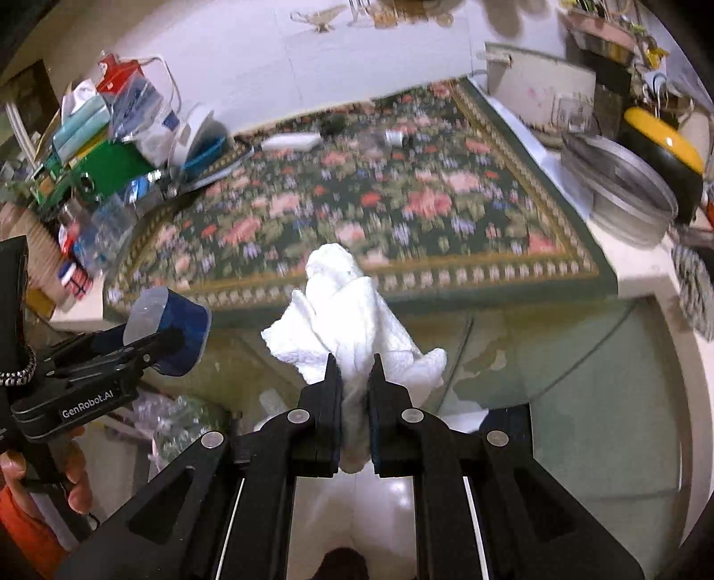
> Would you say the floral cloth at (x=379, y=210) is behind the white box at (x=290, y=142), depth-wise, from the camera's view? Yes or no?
No
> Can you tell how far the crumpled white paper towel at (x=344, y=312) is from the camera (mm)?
122 mm
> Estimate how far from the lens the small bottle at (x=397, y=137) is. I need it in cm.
40.7 cm
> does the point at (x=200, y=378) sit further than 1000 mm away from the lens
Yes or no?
No
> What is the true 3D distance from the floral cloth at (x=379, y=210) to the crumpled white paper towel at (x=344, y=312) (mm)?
236 mm
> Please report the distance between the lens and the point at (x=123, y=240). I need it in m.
0.380 m
